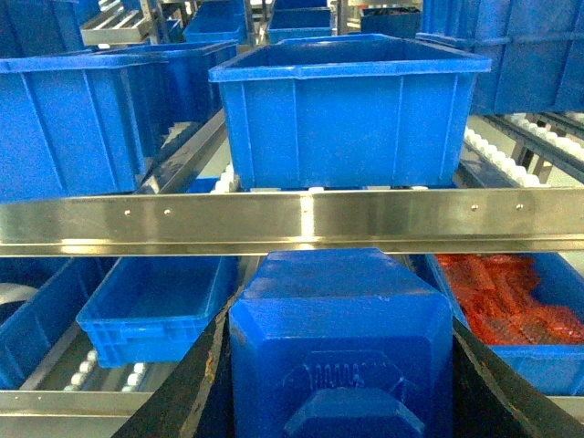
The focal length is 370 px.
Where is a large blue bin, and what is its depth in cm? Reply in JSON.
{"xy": [37, 27], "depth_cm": 95.2}
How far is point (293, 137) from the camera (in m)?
0.493
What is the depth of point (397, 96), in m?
0.463
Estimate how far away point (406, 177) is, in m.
0.526
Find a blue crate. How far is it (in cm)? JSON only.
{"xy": [311, 139], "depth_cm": 49.5}
